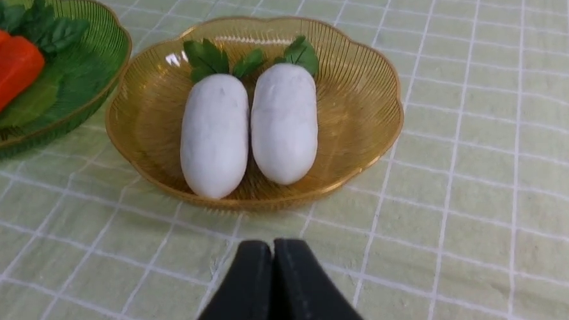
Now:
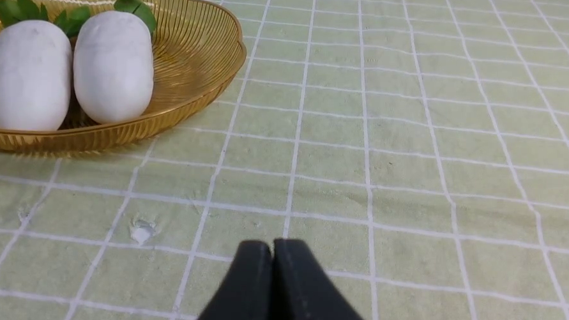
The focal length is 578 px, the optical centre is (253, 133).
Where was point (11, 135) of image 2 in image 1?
[206, 201]
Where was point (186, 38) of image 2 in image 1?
[345, 80]
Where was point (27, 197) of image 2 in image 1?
[216, 249]
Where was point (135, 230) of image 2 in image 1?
hidden
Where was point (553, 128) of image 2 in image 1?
out of view
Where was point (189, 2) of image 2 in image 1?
[350, 46]
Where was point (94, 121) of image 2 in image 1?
[268, 180]
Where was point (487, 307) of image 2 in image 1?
out of view
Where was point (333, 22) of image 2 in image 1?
[492, 59]
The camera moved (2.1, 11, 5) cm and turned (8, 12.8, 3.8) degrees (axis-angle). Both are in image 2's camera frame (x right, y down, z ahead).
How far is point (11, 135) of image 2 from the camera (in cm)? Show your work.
Same point in image 1: (206, 201)
Lens distortion: small
With the camera's turn undone = (206, 201) rotated by (-8, -12.8, -3.8) degrees = (76, 298)
Disparity in y = 298 - 135 = 163 px
Pixels from centre = 298 - 133 = 165 px
Depth = (focal length · move down - pixels from centre · move ahead) / disparity = (578 · 11 - 165 · 5) / 163 = (6358 - 825) / 163 = 5533 / 163 = 33.9 cm
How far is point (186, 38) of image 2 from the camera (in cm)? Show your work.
Same point in image 1: (345, 80)
Lens distortion: small
With the camera's turn undone = (345, 80) rotated by (-8, -12.8, -3.8) degrees = (214, 160)
Disparity in y = 160 - 38 = 122 px
Pixels from centre = 160 - 133 = 27 px
Depth = (focal length · move down - pixels from centre · move ahead) / disparity = (578 · 11 - 27 · 5) / 122 = (6358 - 135) / 122 = 6223 / 122 = 51.0 cm
